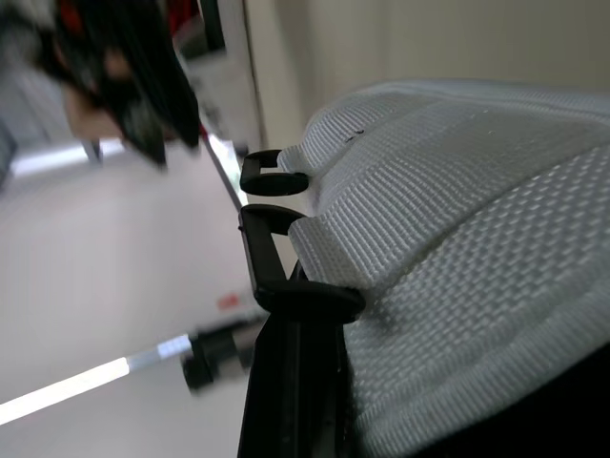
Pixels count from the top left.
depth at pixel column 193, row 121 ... 22.2 cm
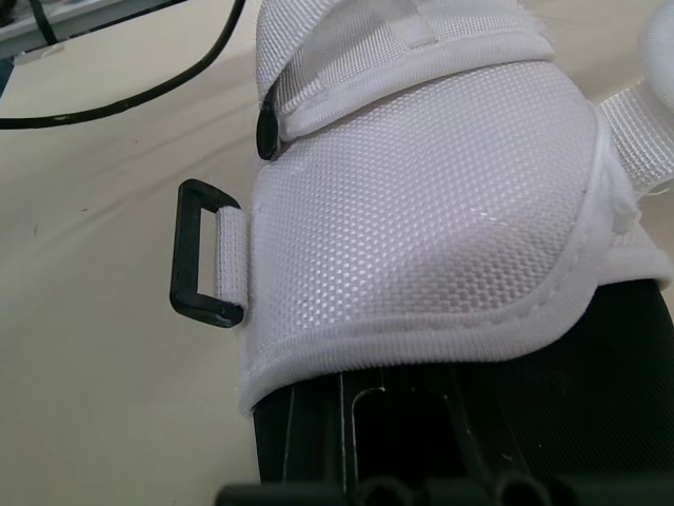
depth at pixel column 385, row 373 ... 6.4 cm
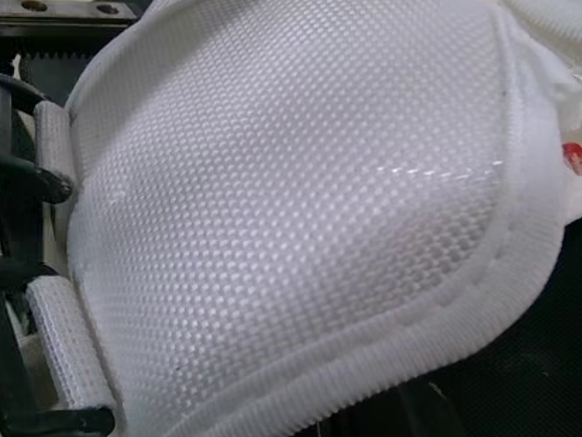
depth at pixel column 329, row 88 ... 7.4 cm
